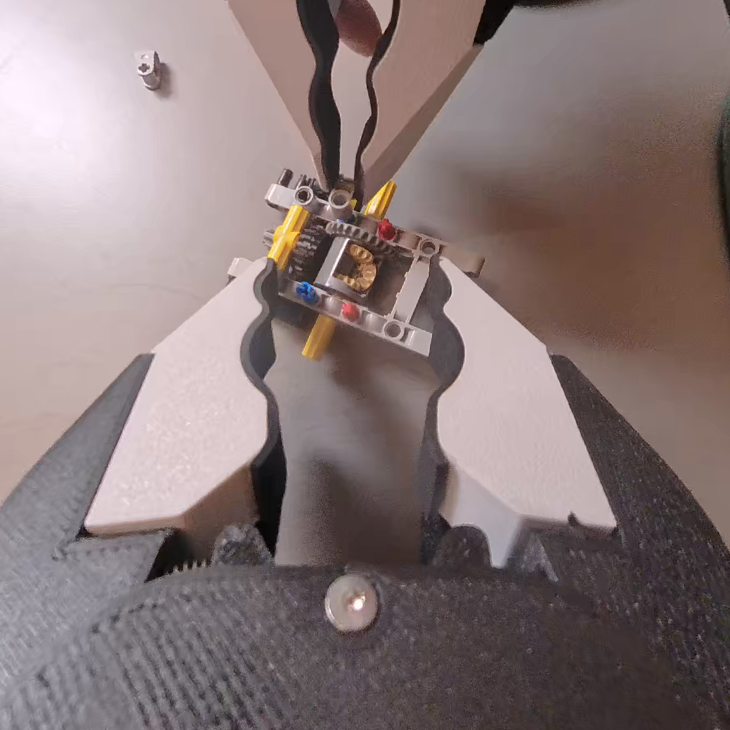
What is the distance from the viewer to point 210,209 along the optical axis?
0.563 feet

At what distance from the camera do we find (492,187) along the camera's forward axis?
0.591ft

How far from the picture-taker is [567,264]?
179mm

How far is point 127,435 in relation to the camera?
0.076 m

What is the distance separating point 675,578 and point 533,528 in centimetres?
1.7

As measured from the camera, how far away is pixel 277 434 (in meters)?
0.079

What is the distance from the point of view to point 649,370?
0.176 meters

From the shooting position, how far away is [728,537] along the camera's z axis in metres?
0.172

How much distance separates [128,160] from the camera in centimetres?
17.1

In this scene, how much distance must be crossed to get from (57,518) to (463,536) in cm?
5.7

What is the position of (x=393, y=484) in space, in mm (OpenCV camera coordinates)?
(10, 41, 166)

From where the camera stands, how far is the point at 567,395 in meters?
0.086

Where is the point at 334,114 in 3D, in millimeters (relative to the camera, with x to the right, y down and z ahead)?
(-10, -77, 124)

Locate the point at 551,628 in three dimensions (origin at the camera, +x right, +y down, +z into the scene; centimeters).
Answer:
(2.0, 2.8, 5.3)
